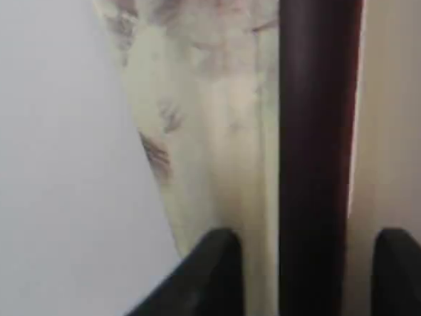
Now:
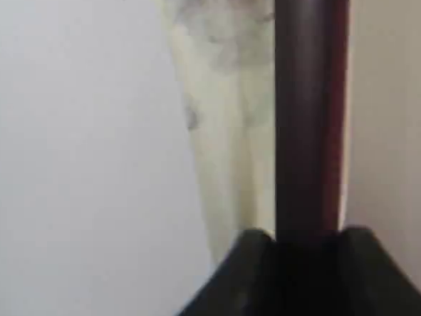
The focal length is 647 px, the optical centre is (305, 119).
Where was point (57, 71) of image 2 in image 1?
out of view
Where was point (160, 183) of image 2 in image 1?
[91, 190]
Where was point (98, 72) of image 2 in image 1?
[29, 72]
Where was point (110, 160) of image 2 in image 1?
[46, 166]
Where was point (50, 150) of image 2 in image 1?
out of view
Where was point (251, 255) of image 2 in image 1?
on the gripper
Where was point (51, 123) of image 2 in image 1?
out of view
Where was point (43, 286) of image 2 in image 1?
out of view
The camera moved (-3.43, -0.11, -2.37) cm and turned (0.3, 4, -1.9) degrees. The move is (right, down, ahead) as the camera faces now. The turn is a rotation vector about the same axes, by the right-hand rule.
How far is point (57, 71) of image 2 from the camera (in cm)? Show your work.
Same point in image 1: out of view, so can't triangulate
Depth ≈ 26.4 cm
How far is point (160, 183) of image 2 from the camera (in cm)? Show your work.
Same point in image 1: (91, 190)
Lens distortion: small
Corrected for the turn = (91, 190) rotated by (-0.3, -4, 1.9) degrees = (37, 187)
Shift in x = 37 − 160 = -123 px
Pixels from centre = 37 − 305 = -268 px
Depth = (focal length × move right − pixels from centre × move ahead) / shift = (647 × (-3.43) − (-268) × (-2.37)) / (-123) = (-2219.21 − 635.16) / (-123) = -2854.37 / (-123) = 23.2 cm
